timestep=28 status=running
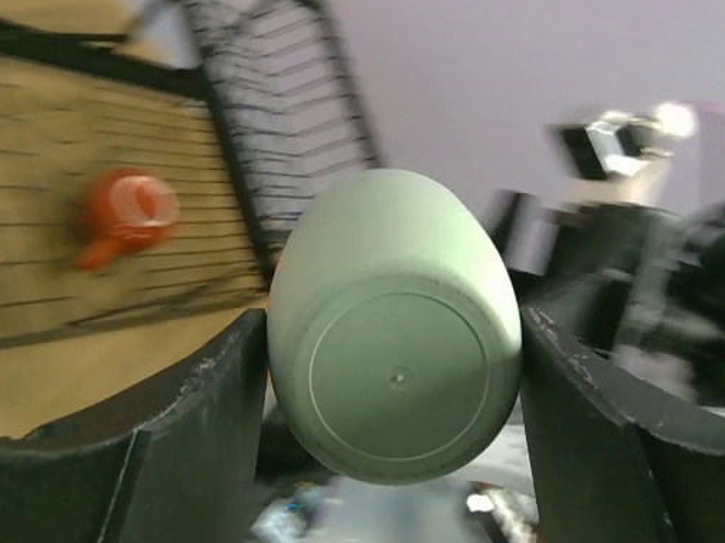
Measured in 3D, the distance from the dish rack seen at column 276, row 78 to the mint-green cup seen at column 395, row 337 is 71 centimeters.
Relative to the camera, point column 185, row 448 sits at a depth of 9 centimeters.
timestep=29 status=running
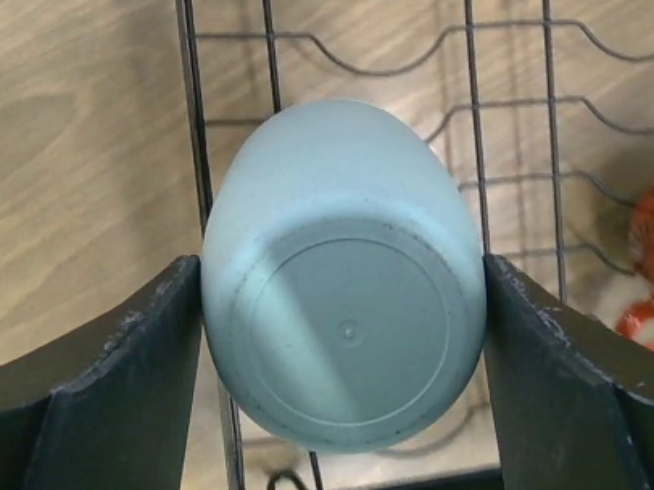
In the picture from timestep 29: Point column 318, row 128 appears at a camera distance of 14 centimeters.
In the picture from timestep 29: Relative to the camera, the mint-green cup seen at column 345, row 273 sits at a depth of 11 centimeters.
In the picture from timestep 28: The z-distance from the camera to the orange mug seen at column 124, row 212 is 53 centimeters.
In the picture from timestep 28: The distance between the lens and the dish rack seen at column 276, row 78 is 76 centimeters.
